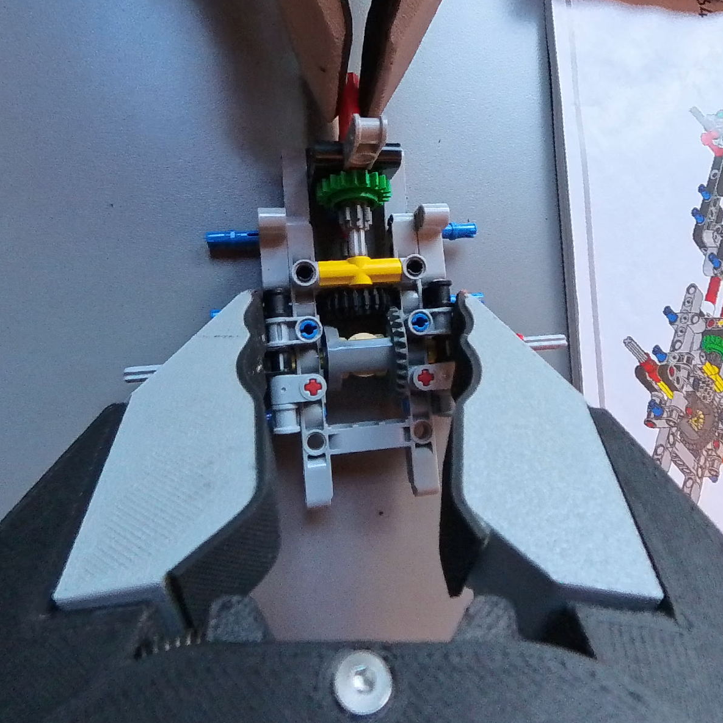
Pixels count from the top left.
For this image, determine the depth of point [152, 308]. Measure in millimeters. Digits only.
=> 151
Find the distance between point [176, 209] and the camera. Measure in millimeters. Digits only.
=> 154
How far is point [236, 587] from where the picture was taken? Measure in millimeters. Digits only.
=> 71
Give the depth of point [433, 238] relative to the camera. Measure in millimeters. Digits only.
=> 152
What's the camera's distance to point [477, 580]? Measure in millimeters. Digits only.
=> 73
